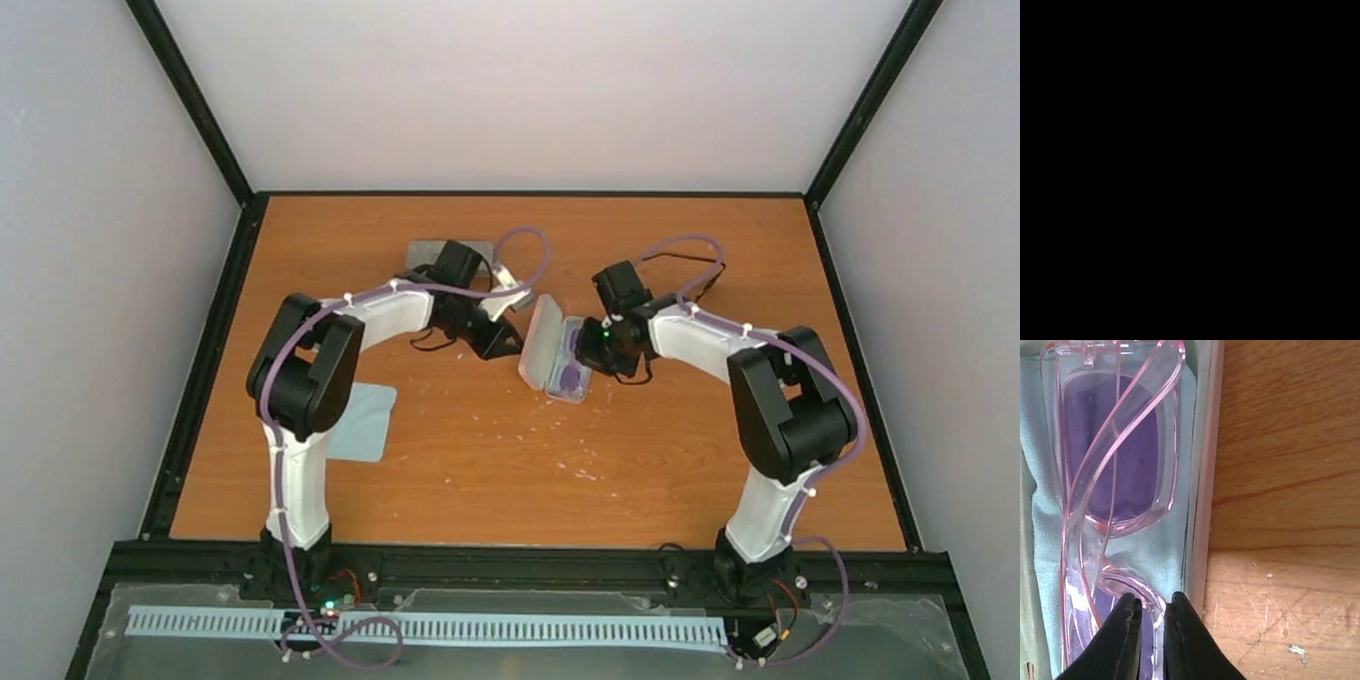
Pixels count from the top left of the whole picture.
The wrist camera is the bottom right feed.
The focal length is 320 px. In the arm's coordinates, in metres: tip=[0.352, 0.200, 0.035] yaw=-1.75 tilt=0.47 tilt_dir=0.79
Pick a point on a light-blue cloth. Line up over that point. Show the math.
Light-blue cloth: at (1043, 538)
Going straight down, the gripper lands at: (1177, 572)
Error right in the image ≈ -0.050 m
Error up in the image ≈ 0.011 m
Image right, in the arm's axes = (cos(yaw), sin(yaw)) = (cos(-1.75), sin(-1.75)) = (-0.178, -0.984)
Image up, in the arm's axes = (-sin(yaw), cos(yaw)) = (0.984, -0.178)
Move = error right × image right + error up × image up = -0.050 × (-0.178, -0.984) + 0.011 × (0.984, -0.178) = (0.020, 0.047) m
Goal = tip + move = (0.352, 0.200) + (0.020, 0.047) = (0.372, 0.247) m
Distance to move = √(0.020² + 0.047²) = 0.051 m
Lined up already (within 0.02 m)? 0.051 ≥ 0.02, so no
